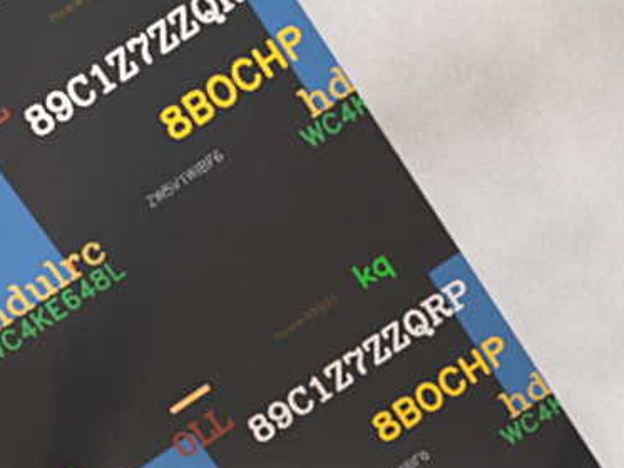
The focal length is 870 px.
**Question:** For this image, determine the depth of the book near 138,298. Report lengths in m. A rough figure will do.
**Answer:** 0.15 m

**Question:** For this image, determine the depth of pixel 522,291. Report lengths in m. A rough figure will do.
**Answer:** 0.19 m

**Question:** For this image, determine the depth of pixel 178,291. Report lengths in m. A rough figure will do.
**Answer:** 0.15 m

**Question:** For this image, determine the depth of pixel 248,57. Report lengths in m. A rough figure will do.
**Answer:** 0.14 m

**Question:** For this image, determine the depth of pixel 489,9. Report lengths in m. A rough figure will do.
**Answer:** 0.18 m

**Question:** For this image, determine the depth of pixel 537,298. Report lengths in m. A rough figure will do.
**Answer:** 0.19 m

